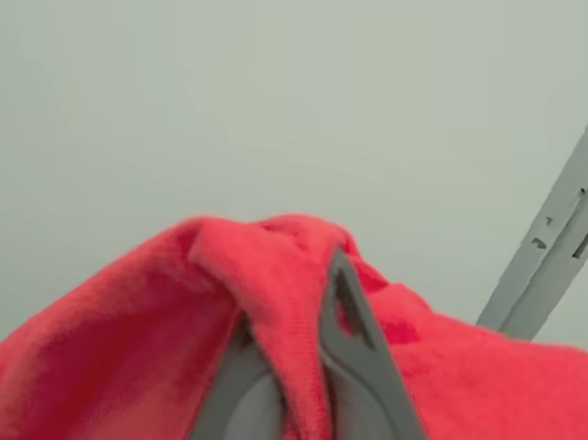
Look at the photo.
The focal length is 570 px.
A string stretched from pixel (271,77) to pixel (204,96) would measure 74 mm.
A string stretched from pixel (580,328) to pixel (350,105) would measure 388 mm.
A string stretched from pixel (80,93) to pixel (35,284) would measure 267 mm.
Pixel (204,96) is at a depth of 592 mm.
Pixel (35,284) lies at roughly 716 mm from the camera.
Seen from the camera, pixel (580,328) lies at a depth of 674 mm.
The depth of pixel (271,77) is 577 mm.
From the viewpoint of this photo, pixel (80,93) is 602 mm away.
